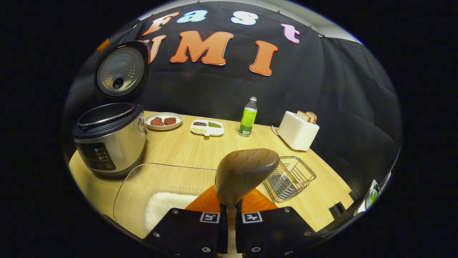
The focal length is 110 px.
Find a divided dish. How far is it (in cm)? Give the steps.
Pixel: (208, 128)
Edge pixels: (190, 126), (224, 130)
Size in the image = √((224 - 190)² + (130 - 126)²) = 34 px
Actual size ≈ 16.3 cm
Depth = focal length × actual size / size in the image = 110 × 16.3 / 34 = 52.7 cm
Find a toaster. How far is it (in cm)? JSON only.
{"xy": [297, 129], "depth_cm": 47.3}
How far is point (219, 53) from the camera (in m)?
0.55
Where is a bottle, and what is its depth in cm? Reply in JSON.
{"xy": [248, 116], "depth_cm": 51.4}
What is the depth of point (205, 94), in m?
0.68
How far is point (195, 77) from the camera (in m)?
0.62
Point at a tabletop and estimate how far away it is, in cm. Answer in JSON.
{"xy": [186, 151], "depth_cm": 36.5}
